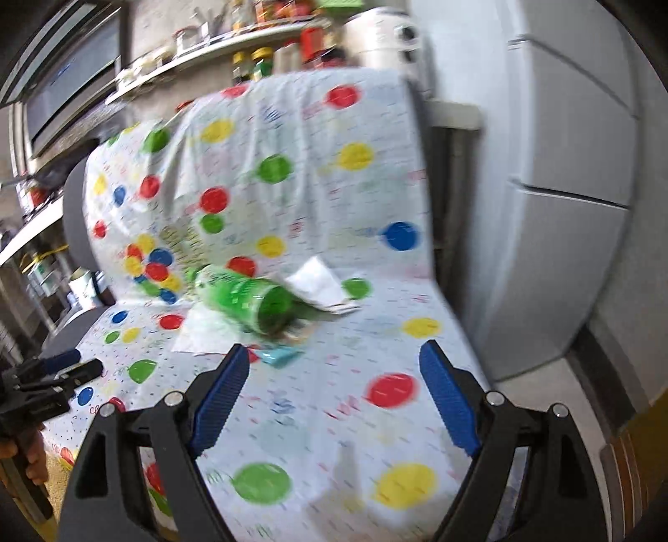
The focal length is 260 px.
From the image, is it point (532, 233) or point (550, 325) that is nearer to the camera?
point (532, 233)

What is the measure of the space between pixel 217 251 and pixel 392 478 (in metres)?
0.40

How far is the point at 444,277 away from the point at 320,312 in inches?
15.10

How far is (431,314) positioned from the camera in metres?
0.32

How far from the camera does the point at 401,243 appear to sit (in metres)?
0.38

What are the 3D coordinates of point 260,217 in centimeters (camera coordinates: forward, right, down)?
(37.6, -11.1, -9.9)

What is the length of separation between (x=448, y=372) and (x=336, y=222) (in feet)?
1.05

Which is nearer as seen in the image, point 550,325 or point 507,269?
point 507,269

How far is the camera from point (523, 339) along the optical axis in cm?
53.8

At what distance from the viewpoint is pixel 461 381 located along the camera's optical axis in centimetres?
8.0

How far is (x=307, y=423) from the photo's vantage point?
218 mm

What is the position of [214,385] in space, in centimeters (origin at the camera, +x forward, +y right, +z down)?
(7.9, -4.2, 3.7)

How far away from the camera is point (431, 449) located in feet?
0.58

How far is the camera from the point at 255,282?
1.041 feet

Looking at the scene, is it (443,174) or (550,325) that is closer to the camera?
(443,174)

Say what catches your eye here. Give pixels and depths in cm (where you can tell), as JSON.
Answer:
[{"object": "small light-blue scrap", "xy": [277, 356], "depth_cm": 28.4}, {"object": "grey fridge", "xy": [564, 187]}]

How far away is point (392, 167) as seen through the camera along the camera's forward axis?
0.34m

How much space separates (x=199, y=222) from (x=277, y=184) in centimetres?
14.3
